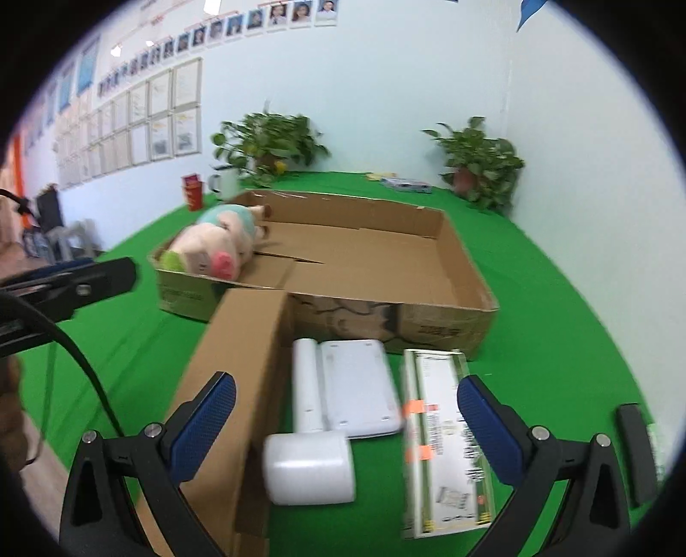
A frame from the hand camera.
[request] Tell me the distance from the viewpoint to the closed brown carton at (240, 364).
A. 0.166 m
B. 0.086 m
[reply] A
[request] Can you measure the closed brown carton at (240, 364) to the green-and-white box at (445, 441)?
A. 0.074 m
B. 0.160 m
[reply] B
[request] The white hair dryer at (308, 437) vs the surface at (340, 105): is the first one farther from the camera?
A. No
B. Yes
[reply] A
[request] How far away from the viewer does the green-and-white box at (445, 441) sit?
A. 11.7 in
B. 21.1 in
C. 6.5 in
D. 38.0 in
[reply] C
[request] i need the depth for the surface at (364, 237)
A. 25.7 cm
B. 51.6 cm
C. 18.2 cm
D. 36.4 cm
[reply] B
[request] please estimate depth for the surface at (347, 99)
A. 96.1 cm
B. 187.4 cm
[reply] A
